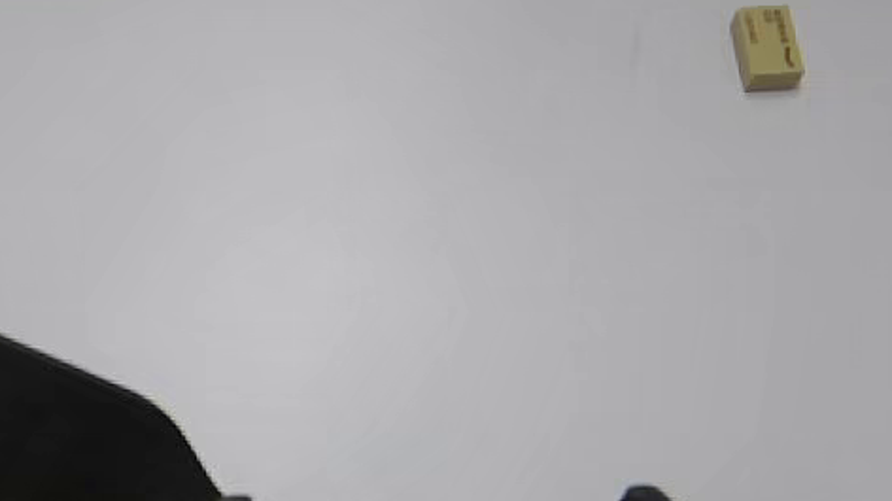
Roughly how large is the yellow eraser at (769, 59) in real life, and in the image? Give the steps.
Real size ≈ 3.3 cm
Edge pixels: (760, 9), (775, 88)
Size in pixels = √((775 − 760)² + (88 − 9)²) = 80 px
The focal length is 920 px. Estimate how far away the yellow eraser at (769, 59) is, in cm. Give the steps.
Distance from the camera = focal length × real size ÷ size in pixels = 920 × 3.3 ÷ 80 = 38.0 cm
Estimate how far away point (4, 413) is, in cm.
105.1
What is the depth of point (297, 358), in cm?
33.0
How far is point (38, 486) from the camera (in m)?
1.027
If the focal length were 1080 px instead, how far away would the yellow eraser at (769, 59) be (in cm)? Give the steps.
Distance from the camera = focal length × real size ÷ size in pixels = 1080 × 3.3 ÷ 80 = 44.5 cm
